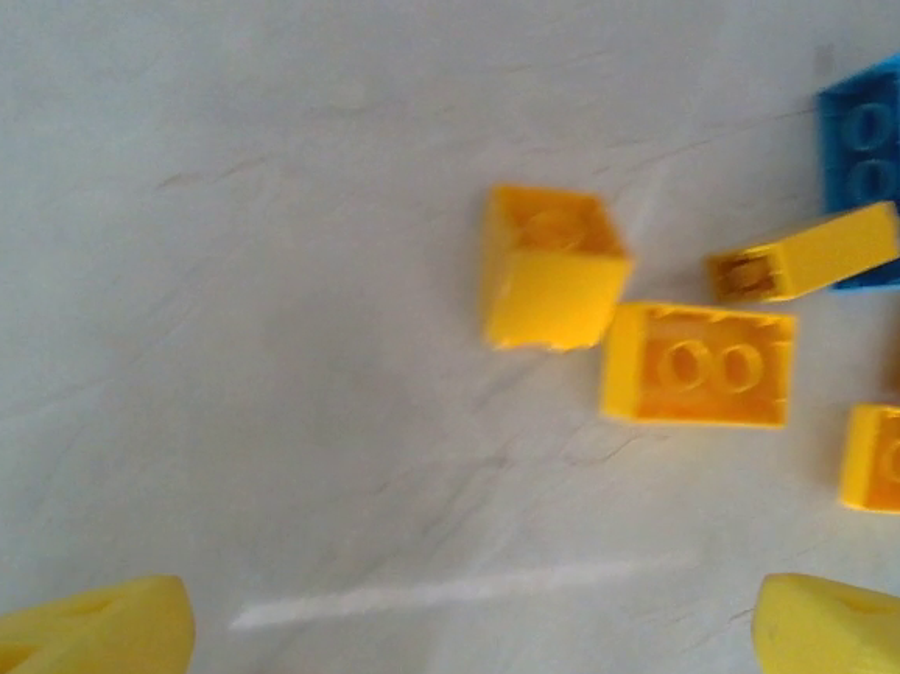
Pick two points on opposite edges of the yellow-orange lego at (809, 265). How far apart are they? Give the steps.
Real span ≈ 1.6 cm
Endpoints: (799, 229), (817, 289)
Apparent span = √((817 - 799)² + (289 - 229)²) = 63 px
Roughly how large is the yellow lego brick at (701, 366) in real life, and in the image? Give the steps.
Real span ≈ 5.1 cm
Endpoints: (606, 358), (790, 375)
Apparent span = √((790 - 606)² + (375 - 358)²) = 185 px
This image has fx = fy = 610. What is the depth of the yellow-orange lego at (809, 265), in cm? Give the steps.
Depth = focal length · real span / apparent span = 610 · 1.6 / 63 = 15.5 cm
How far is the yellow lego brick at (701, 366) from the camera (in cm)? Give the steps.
Depth = focal length · real span / apparent span = 610 · 5.1 / 185 = 16.8 cm
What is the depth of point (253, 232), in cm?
15.7
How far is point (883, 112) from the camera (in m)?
0.17
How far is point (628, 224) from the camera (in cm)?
18.0
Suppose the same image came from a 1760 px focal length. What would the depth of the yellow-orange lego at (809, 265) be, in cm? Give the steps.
Depth = focal length · real span / apparent span = 1760 · 1.6 / 63 = 44.7 cm
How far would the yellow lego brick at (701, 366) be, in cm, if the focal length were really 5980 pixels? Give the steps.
Depth = focal length · real span / apparent span = 5980 · 5.1 / 185 = 164.9 cm
